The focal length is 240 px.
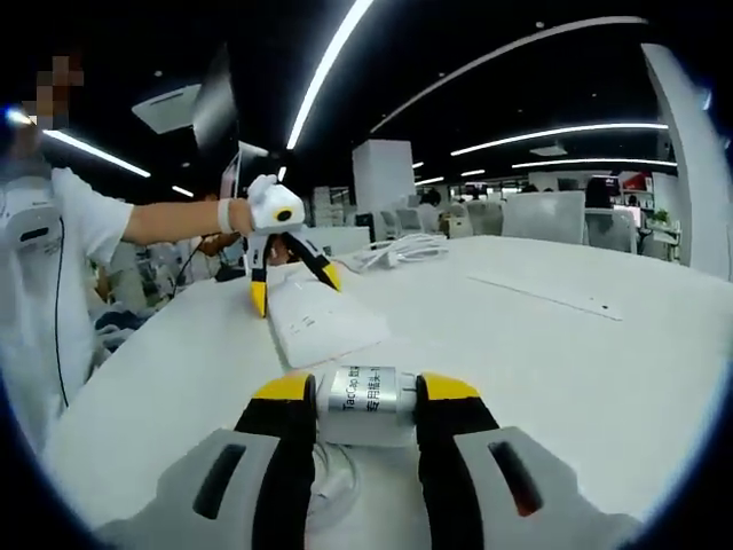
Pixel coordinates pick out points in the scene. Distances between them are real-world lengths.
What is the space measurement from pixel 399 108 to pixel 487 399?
4.419 meters

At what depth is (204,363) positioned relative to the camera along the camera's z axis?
0.612ft

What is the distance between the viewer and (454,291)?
1.065ft

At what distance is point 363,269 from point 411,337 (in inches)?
12.13

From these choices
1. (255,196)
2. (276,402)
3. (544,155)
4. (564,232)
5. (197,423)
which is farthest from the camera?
(544,155)

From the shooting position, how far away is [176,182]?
3864 mm

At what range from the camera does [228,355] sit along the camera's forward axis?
0.670 feet

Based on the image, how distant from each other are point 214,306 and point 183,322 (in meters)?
0.076

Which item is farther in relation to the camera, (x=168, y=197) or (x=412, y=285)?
(x=168, y=197)

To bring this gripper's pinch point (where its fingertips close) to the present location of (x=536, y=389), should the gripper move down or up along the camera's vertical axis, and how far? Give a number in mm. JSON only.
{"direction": "down", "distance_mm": 20}

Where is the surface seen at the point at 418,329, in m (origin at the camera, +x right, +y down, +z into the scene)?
(0.052, 0.054, 0.230)

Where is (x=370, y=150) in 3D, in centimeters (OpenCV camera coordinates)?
(9.3, -262.5, 469.2)

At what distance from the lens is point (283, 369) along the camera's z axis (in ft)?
0.596

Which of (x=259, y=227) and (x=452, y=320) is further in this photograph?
(x=259, y=227)

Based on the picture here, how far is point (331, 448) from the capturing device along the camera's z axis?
0.103 meters

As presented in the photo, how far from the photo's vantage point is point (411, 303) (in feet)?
0.992

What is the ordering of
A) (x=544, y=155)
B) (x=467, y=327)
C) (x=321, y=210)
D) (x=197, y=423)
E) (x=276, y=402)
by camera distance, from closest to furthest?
(x=276, y=402) → (x=197, y=423) → (x=467, y=327) → (x=544, y=155) → (x=321, y=210)

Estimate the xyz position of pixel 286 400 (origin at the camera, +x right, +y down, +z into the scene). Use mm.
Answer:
(-30, 48, 79)

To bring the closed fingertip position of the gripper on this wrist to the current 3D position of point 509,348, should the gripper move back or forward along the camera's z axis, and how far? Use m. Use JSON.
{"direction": "forward", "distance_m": 0.041}

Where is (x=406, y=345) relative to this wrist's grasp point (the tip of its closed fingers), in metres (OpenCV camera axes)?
(0.023, 0.007, 0.076)

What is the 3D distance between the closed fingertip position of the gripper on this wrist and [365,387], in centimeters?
2.5

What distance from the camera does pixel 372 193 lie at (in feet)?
15.956

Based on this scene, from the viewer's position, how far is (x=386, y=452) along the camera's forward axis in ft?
0.325

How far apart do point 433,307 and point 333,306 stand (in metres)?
0.121

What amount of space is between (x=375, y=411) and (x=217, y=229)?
1.369 ft

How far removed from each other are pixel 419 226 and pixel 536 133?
3.342 m

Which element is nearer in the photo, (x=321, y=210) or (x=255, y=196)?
(x=255, y=196)
